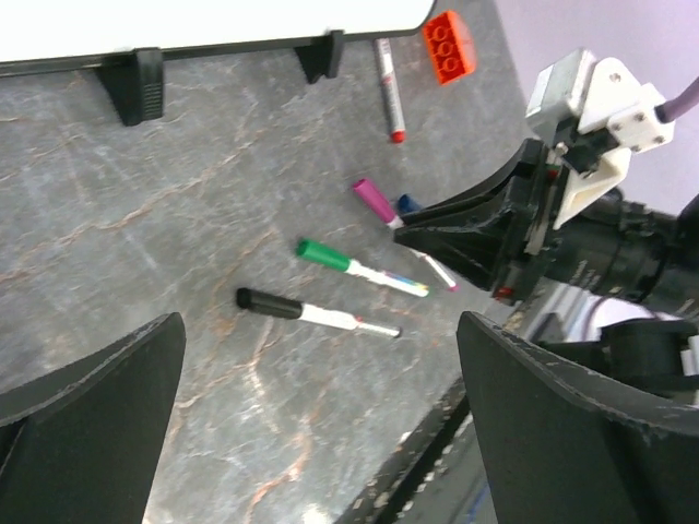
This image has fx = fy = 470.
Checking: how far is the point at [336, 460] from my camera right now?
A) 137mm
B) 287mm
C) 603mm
B)
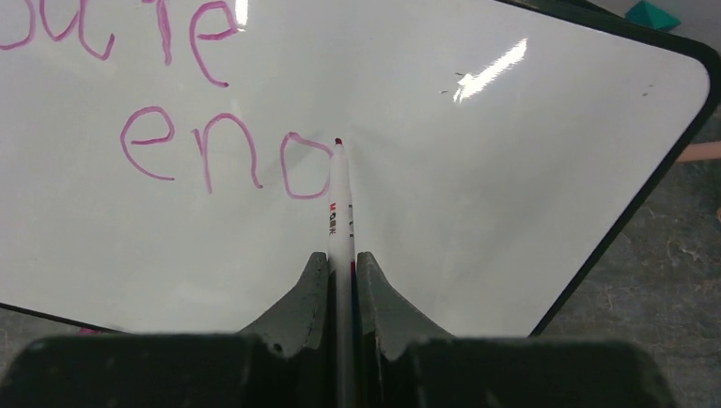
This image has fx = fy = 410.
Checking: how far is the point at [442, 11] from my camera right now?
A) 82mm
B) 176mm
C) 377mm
B)
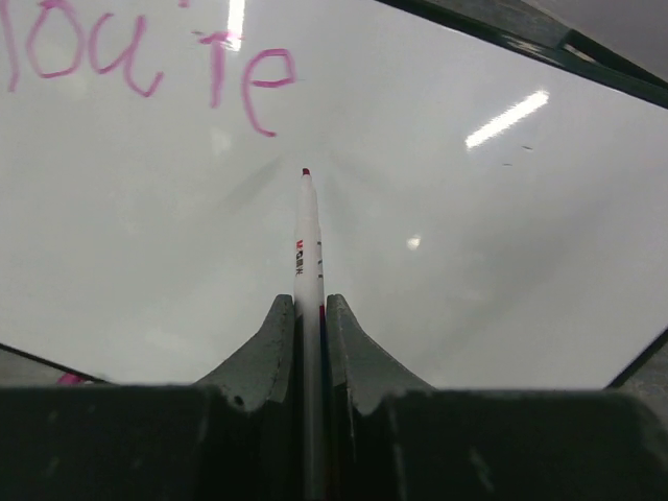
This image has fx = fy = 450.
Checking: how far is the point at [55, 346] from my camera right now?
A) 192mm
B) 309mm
B)
